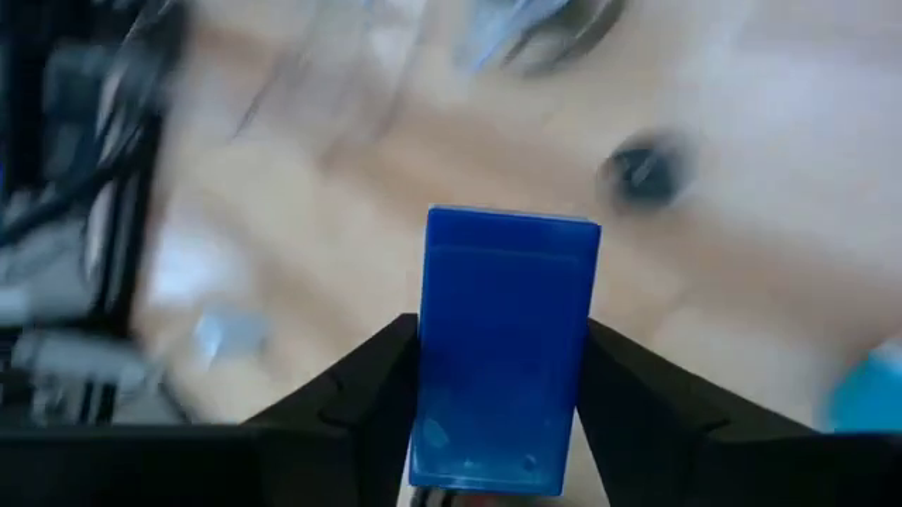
<question>How far left or right of the fingertips is the blue block near (x=509, y=276)?</question>
<answer>0.1 centimeters to the right.</answer>
<question>In the wrist camera, up or down from the end effector centerline, how far is the blue block near (x=509, y=276)?</question>
<answer>2.0 centimeters up.</answer>
